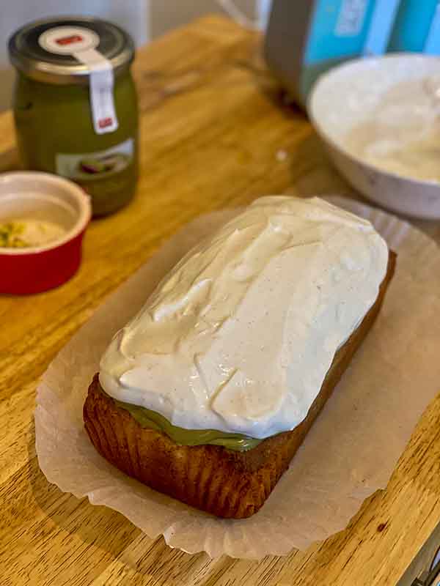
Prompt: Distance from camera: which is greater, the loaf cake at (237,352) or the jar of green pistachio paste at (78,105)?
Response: the jar of green pistachio paste

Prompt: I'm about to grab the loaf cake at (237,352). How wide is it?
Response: 0.097 m

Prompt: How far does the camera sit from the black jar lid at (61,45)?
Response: 0.618 m

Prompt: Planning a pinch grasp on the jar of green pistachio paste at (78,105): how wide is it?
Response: 0.072 m

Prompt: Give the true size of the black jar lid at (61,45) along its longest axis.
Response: 0.072 m

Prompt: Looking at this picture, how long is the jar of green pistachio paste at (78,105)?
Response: 0.117 m

